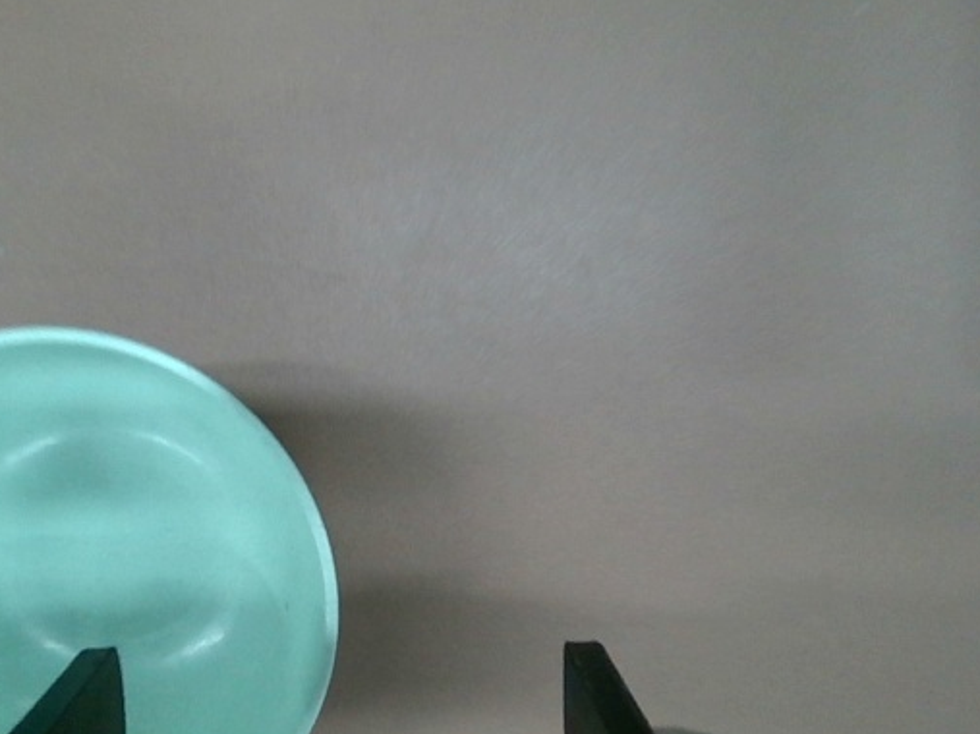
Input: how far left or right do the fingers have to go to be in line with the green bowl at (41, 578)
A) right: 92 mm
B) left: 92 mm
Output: B
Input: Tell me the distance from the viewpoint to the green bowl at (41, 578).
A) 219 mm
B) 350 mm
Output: A
